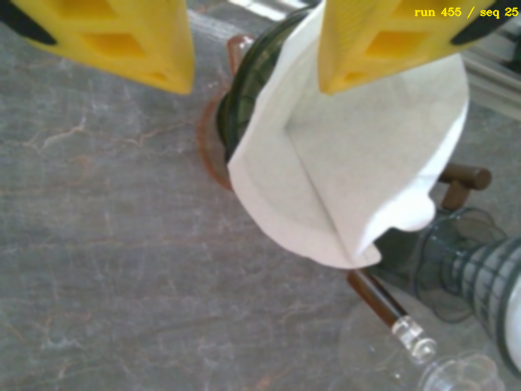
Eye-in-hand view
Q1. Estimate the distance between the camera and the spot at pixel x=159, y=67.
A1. 73 millimetres

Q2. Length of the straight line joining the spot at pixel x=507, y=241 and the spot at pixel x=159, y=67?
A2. 236 millimetres

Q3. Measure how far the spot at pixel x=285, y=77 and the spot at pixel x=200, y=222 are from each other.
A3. 192 millimetres

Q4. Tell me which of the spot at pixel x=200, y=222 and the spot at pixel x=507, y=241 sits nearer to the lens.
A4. The spot at pixel x=507, y=241

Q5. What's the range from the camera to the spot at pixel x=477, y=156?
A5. 376 millimetres

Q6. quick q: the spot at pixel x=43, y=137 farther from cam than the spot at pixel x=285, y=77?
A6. Yep

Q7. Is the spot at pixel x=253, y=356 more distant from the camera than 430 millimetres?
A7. Nope

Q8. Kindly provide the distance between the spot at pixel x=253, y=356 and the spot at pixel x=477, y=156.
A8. 347 millimetres

